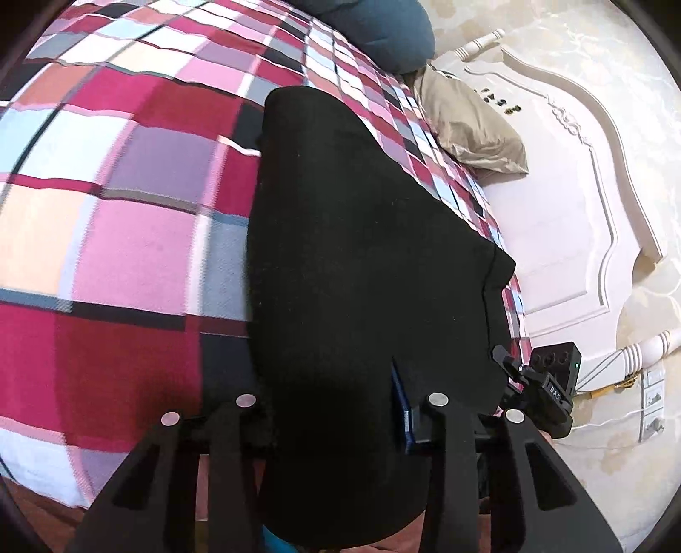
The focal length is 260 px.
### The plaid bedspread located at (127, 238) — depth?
9.5 cm.

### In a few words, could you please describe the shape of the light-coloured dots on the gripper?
Small and round

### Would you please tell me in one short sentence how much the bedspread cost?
I'm sorry, but I can't tell its price from the photo.

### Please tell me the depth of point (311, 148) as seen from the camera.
It's 13.2 cm away.

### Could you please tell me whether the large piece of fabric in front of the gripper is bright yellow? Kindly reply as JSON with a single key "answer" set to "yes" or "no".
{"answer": "no"}

